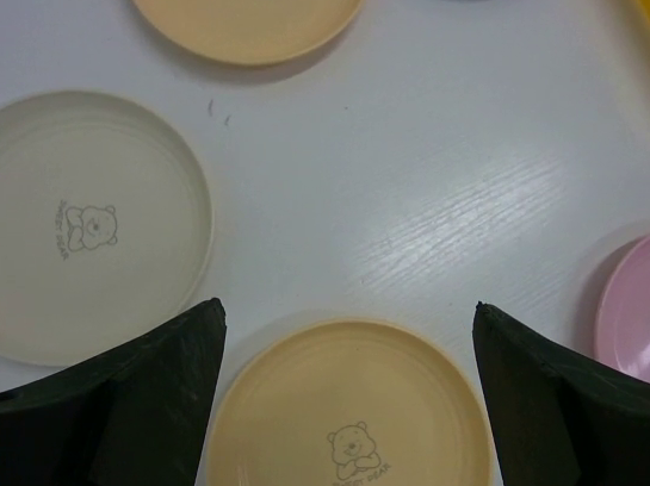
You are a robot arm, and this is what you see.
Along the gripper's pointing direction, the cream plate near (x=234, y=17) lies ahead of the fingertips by 308 millimeters.
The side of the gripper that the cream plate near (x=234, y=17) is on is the left.
